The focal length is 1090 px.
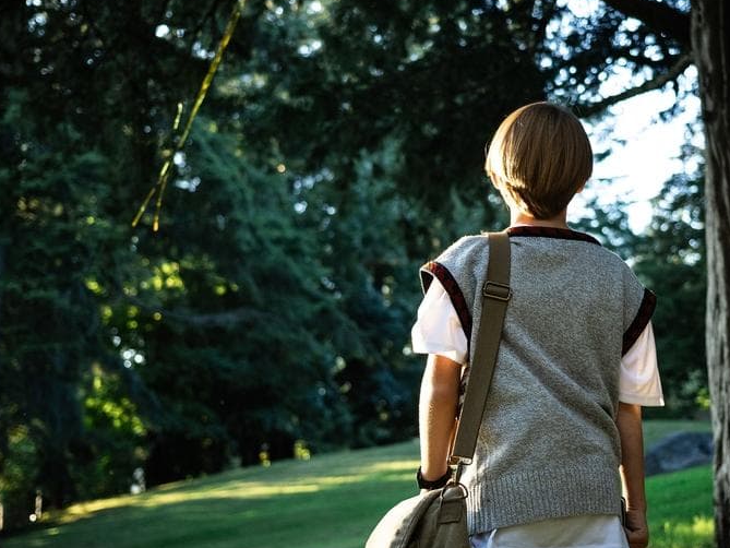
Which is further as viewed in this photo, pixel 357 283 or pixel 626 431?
pixel 357 283

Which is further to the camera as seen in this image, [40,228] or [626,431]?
[40,228]

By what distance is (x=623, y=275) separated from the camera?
2.62m

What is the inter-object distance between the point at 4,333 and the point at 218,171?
21.0 ft

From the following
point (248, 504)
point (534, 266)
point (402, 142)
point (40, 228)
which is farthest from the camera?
point (248, 504)

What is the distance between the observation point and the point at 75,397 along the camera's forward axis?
21887 mm

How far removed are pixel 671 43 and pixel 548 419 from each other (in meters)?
7.21

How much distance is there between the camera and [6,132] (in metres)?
16.4

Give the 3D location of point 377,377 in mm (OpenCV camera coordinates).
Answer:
(445, 3710, 39428)

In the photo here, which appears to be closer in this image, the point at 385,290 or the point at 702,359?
the point at 702,359

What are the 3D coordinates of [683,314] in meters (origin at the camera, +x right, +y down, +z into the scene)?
(7.54, 0.97, 25.47)

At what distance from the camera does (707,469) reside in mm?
15517

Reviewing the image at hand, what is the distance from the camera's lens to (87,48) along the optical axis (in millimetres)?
8872

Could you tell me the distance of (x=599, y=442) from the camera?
8.34 ft

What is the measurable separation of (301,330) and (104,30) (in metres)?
20.7

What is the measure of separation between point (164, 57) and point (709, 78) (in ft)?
14.1

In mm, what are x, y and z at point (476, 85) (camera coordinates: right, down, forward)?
(981, -1660, 9548)

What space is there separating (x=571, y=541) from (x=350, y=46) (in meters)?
8.39

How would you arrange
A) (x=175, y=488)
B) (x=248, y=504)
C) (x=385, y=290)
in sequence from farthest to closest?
1. (x=385, y=290)
2. (x=175, y=488)
3. (x=248, y=504)

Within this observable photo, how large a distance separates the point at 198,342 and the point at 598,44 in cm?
2586

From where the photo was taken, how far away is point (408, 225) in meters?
11.1

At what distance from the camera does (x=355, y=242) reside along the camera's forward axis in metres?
34.3

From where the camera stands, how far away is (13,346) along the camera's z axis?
1844 centimetres
